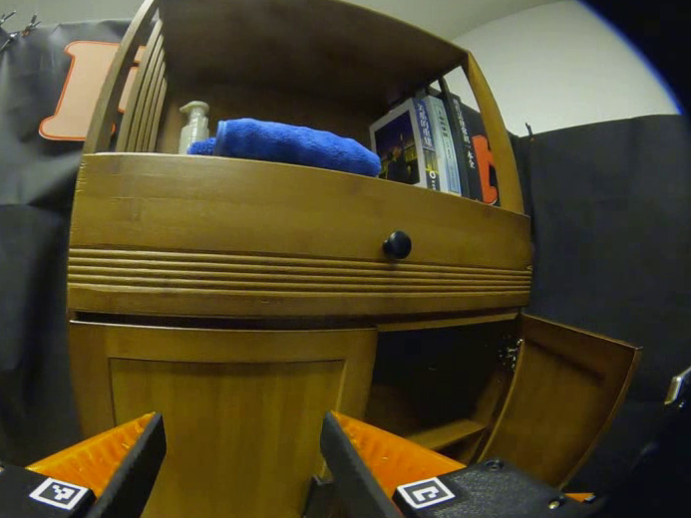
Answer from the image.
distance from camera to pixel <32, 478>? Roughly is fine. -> From the lens, pixel <32, 478> is about 3 centimetres away.
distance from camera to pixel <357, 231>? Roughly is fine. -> From the lens, pixel <357, 231> is about 27 centimetres away.
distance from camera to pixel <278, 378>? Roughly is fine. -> From the lens, pixel <278, 378> is about 25 centimetres away.
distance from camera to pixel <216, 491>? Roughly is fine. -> From the lens, pixel <216, 491> is about 22 centimetres away.
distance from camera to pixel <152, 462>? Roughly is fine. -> From the lens, pixel <152, 462> is about 9 centimetres away.
